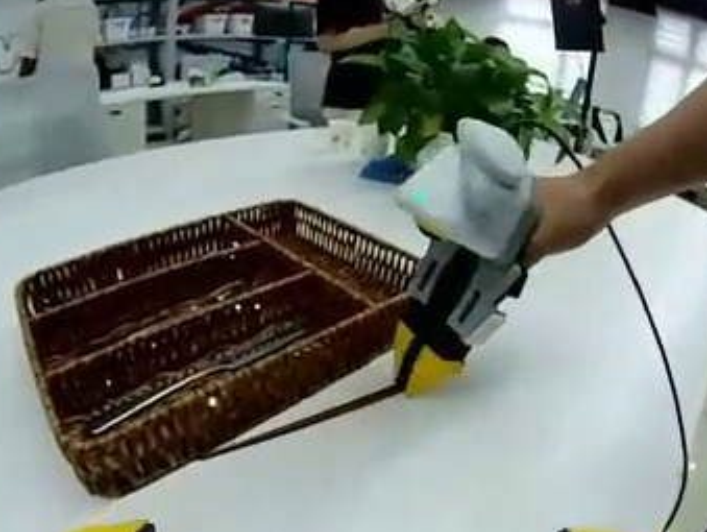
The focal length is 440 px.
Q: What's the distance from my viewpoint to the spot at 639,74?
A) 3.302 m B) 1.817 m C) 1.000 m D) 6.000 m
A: A) 3.302 m
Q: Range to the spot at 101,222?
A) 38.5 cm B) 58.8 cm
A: B) 58.8 cm
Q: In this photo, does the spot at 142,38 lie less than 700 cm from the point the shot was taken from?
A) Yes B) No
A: A) Yes
